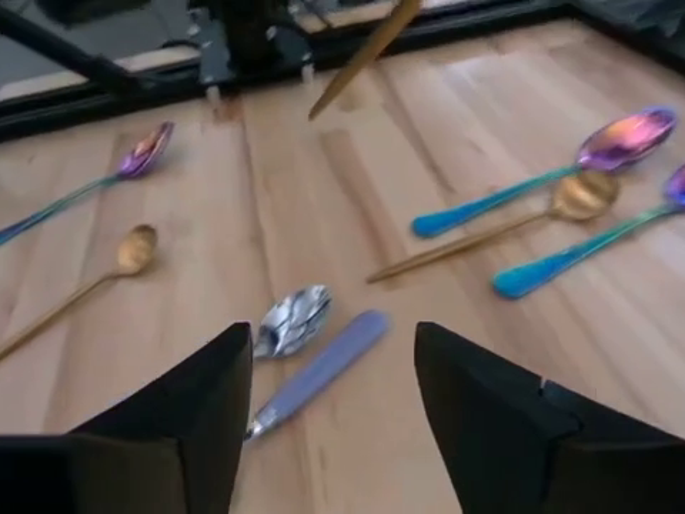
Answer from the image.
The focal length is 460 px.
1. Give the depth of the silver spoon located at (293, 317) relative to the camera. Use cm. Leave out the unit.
26.3
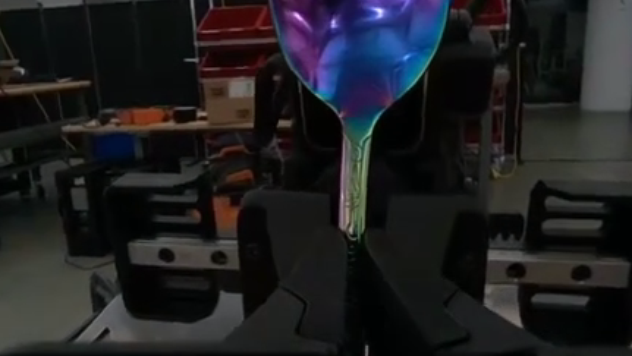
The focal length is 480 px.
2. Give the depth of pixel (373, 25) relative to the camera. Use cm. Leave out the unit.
9.8
